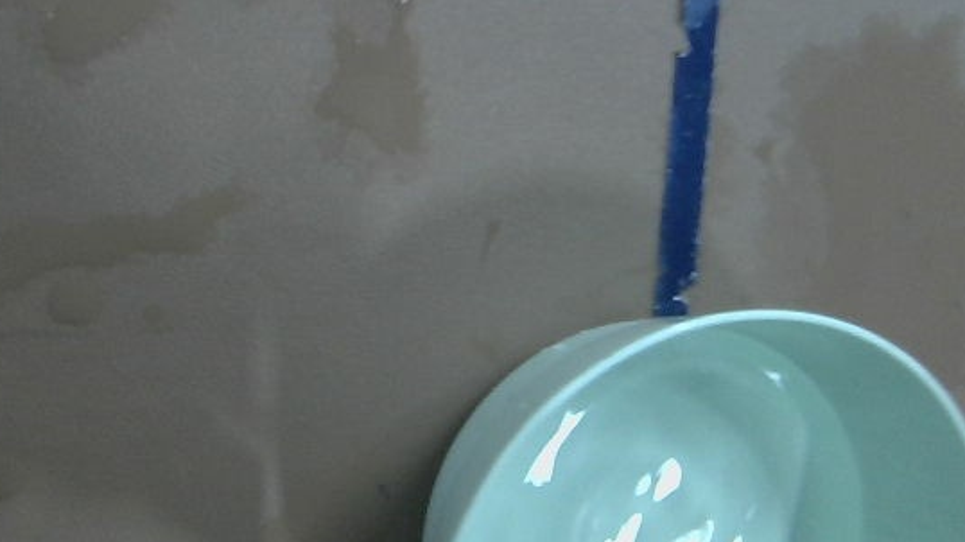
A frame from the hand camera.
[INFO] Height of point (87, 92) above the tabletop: 0 mm
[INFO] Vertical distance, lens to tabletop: 174 mm
